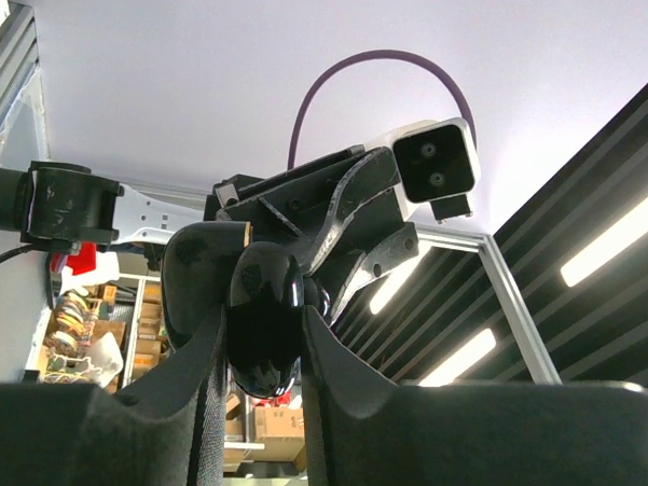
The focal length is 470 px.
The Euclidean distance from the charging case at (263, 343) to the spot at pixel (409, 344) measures 3658 millimeters.
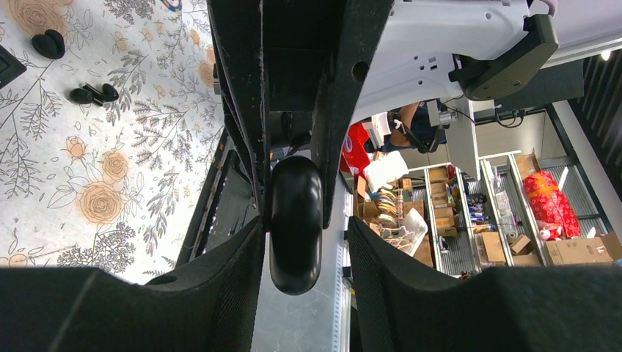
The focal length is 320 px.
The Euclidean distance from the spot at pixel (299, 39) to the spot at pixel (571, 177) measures 4959 millimeters.
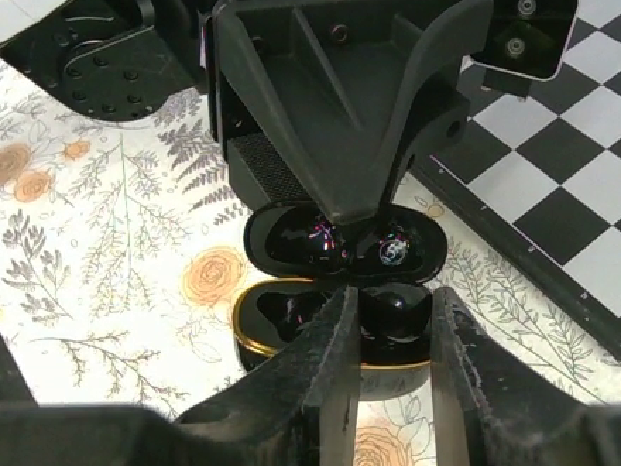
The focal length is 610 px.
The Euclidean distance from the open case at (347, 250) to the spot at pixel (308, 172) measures 22 millimeters.
